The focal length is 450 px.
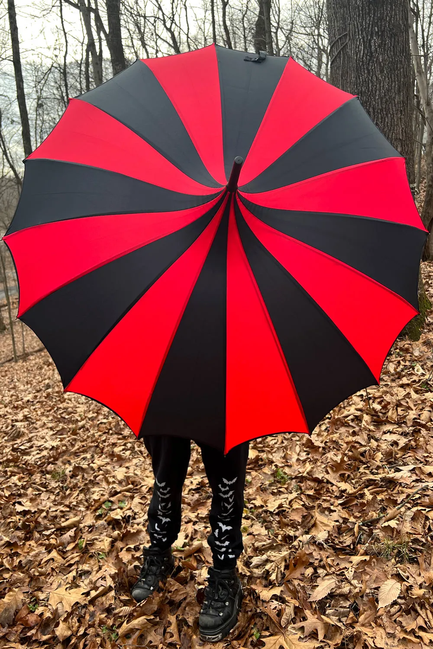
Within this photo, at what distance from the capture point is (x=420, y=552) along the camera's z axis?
2652 mm

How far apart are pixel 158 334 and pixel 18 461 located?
4.48m

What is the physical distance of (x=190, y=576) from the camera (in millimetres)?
2889

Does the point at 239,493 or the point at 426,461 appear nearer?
the point at 239,493

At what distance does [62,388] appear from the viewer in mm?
8766

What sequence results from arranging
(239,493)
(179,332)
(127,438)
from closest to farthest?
(179,332), (239,493), (127,438)

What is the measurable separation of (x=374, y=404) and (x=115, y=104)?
352cm

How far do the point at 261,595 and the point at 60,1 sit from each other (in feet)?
52.7

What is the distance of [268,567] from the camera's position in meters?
2.87

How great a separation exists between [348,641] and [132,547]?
5.44 ft

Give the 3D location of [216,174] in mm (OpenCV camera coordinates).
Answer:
(-1, -570, 1696)

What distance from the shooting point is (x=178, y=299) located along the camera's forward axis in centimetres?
162

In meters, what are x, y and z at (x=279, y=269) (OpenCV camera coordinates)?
(0.23, -0.21, 1.67)

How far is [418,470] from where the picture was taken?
331 centimetres

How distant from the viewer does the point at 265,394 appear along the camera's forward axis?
1649mm

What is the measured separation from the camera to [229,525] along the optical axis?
2420 millimetres

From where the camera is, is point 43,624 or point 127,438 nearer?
point 43,624

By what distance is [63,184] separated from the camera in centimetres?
182

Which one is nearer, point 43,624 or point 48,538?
point 43,624

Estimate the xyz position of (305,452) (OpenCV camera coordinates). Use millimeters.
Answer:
(799, 1150, 4012)

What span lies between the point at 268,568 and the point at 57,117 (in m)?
19.5

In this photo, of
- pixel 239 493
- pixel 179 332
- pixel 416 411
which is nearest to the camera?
pixel 179 332

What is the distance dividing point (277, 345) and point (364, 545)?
1.92 meters
